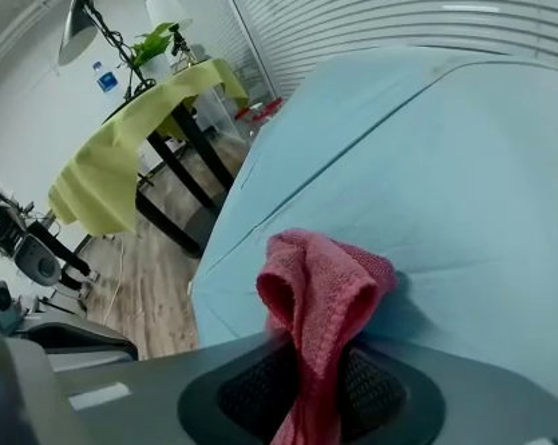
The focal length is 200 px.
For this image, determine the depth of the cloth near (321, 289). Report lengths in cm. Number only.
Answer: 8.5
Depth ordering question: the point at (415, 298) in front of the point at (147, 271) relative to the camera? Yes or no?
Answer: yes
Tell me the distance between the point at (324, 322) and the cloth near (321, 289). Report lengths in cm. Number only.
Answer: 1.4
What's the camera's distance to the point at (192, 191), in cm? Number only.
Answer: 139.6
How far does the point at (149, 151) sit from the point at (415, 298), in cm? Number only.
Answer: 354.9
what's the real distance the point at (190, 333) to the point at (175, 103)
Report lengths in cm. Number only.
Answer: 91.8
